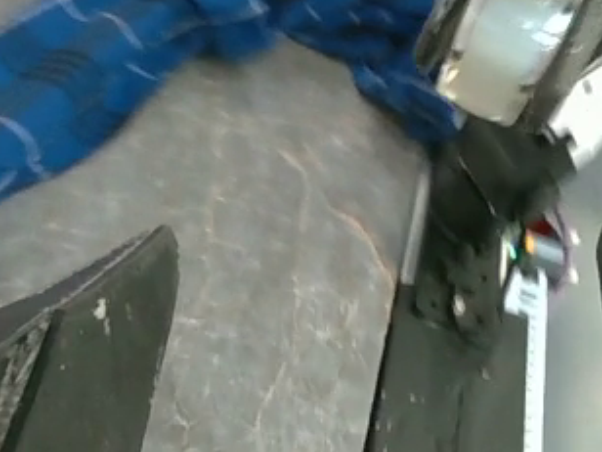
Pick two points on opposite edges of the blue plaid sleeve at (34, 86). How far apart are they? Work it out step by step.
Real size: about 10.9 cm
Edge pixels: (0, 31), (80, 159)
Size in pixels = sqrt((80 - 0)^2 + (159 - 31)^2) = 151 px
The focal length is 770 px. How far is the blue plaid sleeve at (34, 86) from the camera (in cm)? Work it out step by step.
Depth = focal length * real size / size in pixels = 770 * 10.9 / 151 = 55.6 cm
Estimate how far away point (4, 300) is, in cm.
48.3
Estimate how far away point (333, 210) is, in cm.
62.1
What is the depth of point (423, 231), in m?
0.637
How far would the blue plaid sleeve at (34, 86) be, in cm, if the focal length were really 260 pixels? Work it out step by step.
Depth = focal length * real size / size in pixels = 260 * 10.9 / 151 = 18.8 cm
